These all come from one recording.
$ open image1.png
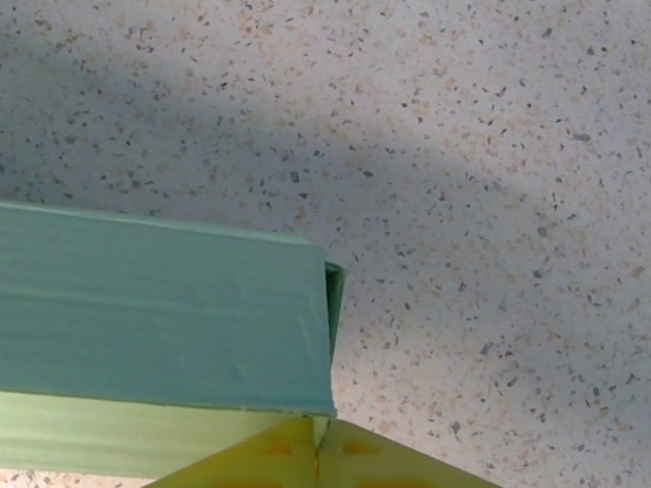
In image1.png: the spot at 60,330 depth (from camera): 78 mm
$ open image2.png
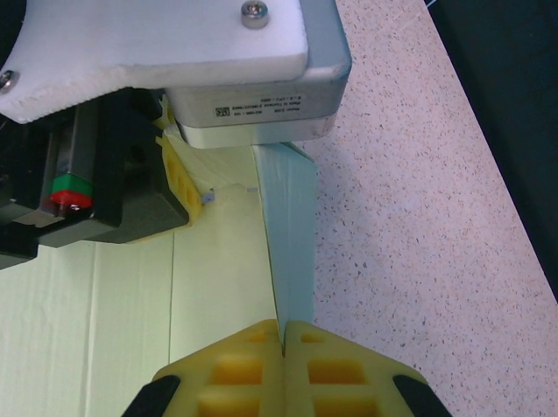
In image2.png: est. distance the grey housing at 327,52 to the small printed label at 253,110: 20 mm
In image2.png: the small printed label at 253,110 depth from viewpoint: 79 mm
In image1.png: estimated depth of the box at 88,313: 80 mm
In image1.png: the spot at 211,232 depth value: 94 mm
